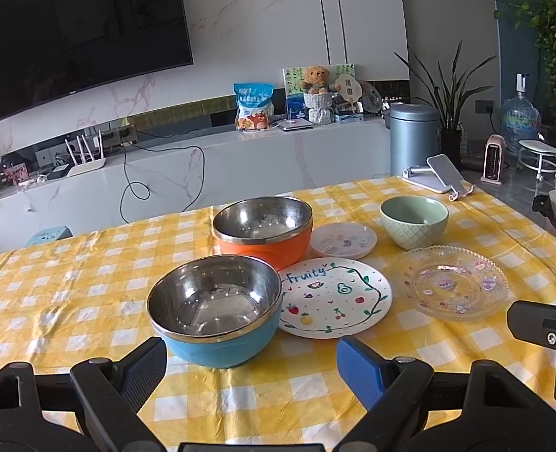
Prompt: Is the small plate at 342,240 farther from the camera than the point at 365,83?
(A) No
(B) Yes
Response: A

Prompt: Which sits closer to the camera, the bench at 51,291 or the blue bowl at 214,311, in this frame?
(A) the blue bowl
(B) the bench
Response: A

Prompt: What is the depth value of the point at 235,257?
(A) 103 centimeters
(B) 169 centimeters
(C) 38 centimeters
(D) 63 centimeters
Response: C

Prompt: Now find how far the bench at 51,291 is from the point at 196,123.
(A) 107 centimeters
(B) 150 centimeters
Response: B

